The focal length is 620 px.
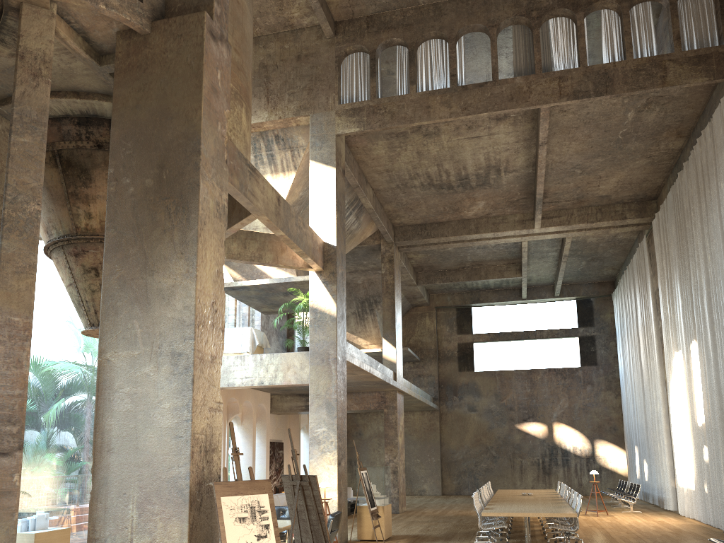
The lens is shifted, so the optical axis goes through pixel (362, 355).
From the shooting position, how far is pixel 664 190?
17828 millimetres

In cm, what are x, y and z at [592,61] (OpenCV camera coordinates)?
(707, -900, 1904)

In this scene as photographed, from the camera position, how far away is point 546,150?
15753 mm

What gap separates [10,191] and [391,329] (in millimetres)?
14985

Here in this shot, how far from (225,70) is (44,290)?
49.8 meters

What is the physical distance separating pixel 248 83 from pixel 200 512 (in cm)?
729

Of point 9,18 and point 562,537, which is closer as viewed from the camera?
point 9,18

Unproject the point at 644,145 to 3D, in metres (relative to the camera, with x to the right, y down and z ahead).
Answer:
(7.06, -5.25, 15.52)

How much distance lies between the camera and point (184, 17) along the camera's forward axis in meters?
6.70

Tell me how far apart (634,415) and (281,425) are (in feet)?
43.3

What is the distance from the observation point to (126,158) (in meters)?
6.60

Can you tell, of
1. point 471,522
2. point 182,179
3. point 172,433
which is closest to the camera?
point 172,433

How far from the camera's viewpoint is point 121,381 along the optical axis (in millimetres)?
6194

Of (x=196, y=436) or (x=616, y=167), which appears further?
(x=616, y=167)

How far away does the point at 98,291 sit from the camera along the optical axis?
9095mm

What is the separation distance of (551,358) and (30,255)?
175 ft

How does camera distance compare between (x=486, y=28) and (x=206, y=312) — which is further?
(x=486, y=28)

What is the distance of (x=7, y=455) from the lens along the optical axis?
565 centimetres

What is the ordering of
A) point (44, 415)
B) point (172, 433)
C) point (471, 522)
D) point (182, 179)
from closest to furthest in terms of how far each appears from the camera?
point (172, 433)
point (182, 179)
point (471, 522)
point (44, 415)

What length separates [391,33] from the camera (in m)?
13.8

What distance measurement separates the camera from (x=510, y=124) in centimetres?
1449

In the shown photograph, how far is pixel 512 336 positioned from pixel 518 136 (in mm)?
14668

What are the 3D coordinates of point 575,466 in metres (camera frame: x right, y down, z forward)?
(9.34, 4.87, 27.12)
